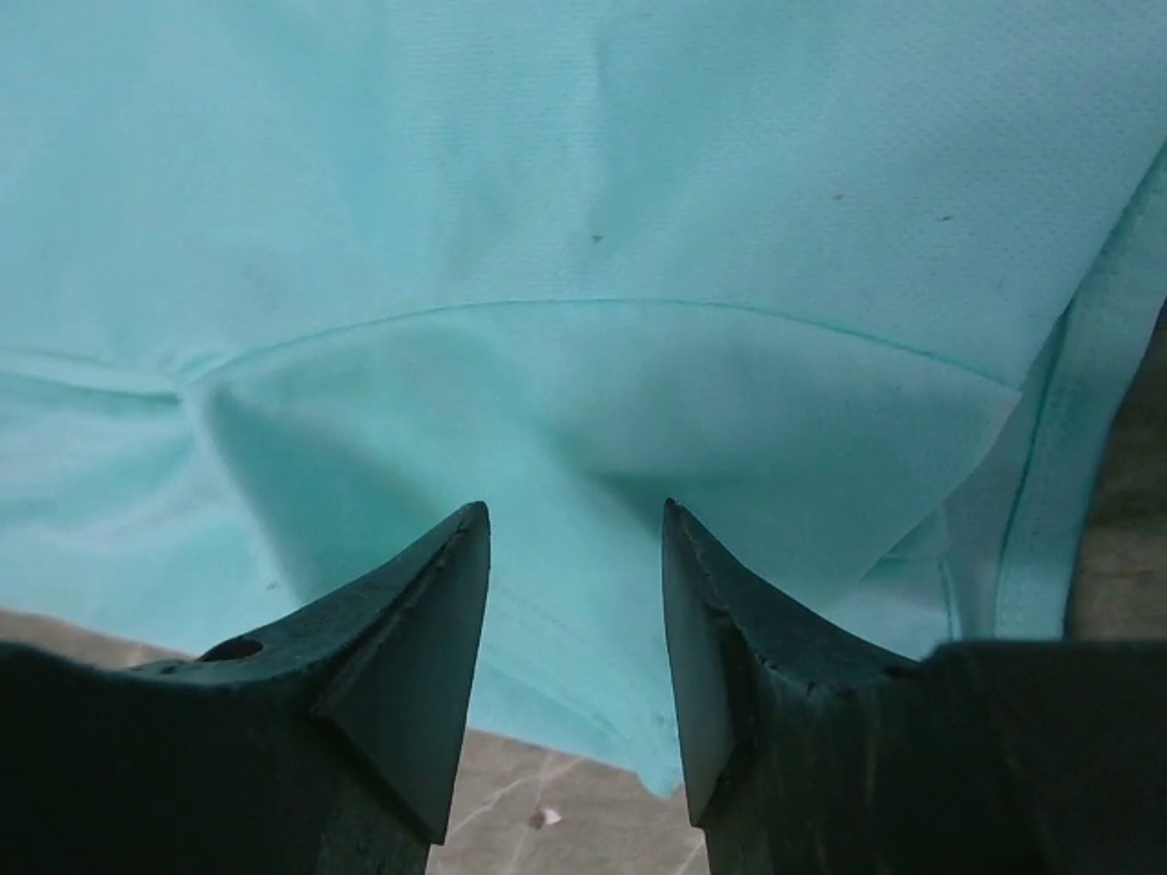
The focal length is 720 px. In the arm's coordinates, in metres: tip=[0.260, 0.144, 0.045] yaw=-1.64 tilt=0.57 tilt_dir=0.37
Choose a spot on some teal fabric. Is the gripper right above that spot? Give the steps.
Teal fabric: at (808, 272)
Spot straight below the gripper: (600, 480)
Gap right in the picture ~ 0.043 m
Gap up in the picture ~ 0.051 m
Picture right, in the arm's axes = (cos(yaw), sin(yaw)) = (cos(-1.64), sin(-1.64)) = (-0.069, -0.998)
Picture up, in the arm's axes = (-sin(yaw), cos(yaw)) = (0.998, -0.069)
Move = gap right * picture right + gap up * picture up = 0.043 * (-0.069, -0.998) + 0.051 * (0.998, -0.069) = (0.048, -0.046) m
Target = tip + move = (0.260, 0.144) + (0.048, -0.046) = (0.308, 0.098) m
Length of the move = sqrt(0.048**2 + (-0.046)**2) = 0.066 m
Lined up (within 0.02 m)? 0.066 >= 0.02, so no
